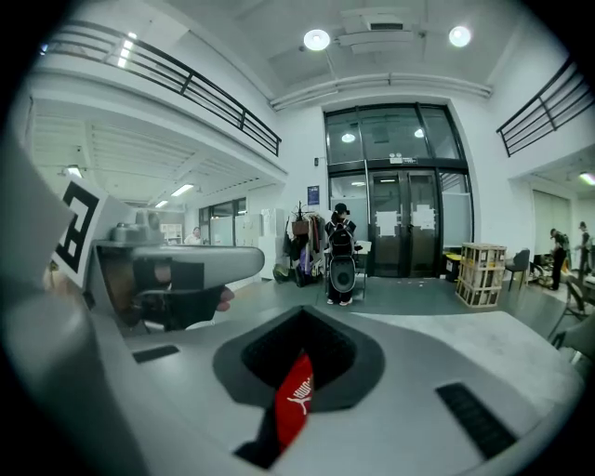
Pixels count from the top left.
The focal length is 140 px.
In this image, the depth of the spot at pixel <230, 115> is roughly 1.94 metres.
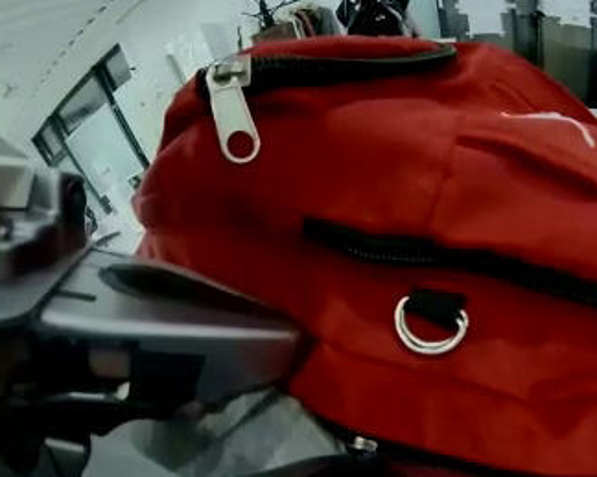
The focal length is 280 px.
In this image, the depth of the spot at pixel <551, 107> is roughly 0.16 metres.
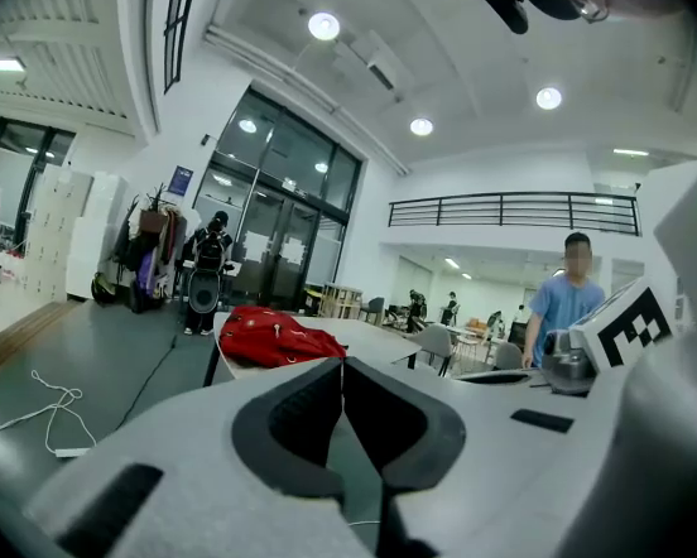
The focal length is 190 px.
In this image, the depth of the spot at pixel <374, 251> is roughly 5.30 metres.
